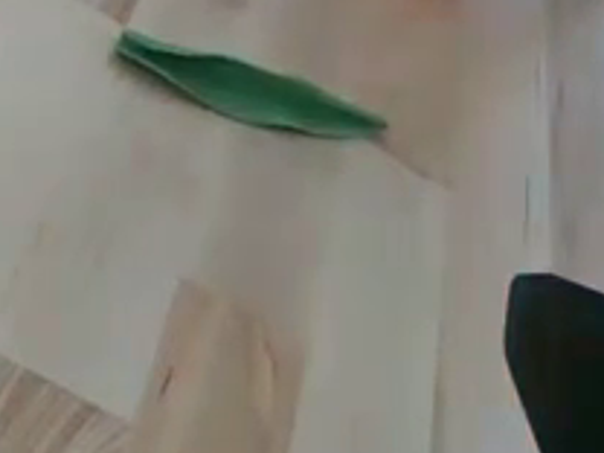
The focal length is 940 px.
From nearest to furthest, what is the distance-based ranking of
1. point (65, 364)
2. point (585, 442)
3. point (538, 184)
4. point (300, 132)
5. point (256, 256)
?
1. point (585, 442)
2. point (65, 364)
3. point (256, 256)
4. point (300, 132)
5. point (538, 184)

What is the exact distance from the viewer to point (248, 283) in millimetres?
280

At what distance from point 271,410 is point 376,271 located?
0.069m

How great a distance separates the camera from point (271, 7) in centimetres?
35.3

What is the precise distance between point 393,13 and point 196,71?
12.1cm

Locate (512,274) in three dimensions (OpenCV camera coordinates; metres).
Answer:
(0.071, 0.016, 0.350)

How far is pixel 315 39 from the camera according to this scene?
0.358 metres

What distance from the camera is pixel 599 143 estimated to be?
431 millimetres

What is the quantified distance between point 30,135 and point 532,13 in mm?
282

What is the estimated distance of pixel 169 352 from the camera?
0.827 ft

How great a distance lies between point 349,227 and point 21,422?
13.5 cm

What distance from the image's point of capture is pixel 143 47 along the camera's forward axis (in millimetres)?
299

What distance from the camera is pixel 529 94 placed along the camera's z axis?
1.384ft

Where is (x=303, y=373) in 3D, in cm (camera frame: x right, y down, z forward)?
(-0.1, 4.1, 27.5)

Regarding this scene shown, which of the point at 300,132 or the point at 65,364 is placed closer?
the point at 65,364

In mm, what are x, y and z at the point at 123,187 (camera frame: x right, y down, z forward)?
(-52, -11, 270)

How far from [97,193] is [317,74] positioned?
11.5cm

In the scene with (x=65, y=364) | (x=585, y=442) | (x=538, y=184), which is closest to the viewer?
(x=585, y=442)

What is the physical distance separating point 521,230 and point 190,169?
0.453ft

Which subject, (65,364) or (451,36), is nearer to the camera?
(65,364)

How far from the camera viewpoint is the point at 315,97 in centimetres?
33.0

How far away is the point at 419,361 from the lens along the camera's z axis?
0.303 meters
